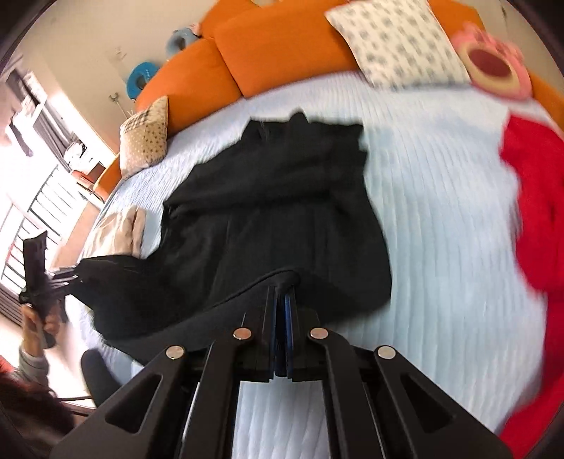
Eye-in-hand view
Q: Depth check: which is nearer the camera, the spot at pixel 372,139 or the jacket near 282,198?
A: jacket near 282,198
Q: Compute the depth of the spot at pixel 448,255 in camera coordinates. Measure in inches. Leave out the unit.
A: 9.5
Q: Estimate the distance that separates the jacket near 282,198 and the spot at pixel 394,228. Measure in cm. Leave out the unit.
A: 19.3
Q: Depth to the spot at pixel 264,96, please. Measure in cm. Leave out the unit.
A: 80.6
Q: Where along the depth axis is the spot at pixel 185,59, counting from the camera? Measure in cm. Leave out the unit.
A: 67.2
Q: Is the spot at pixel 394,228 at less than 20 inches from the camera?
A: Yes
